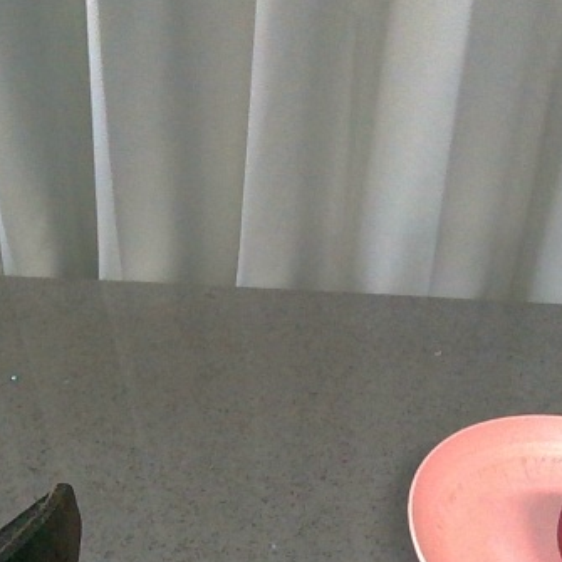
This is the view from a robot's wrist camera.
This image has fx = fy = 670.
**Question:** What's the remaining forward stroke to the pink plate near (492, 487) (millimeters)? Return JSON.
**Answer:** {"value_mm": 280}

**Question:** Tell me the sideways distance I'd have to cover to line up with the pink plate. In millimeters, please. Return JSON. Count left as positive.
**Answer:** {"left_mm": -137}

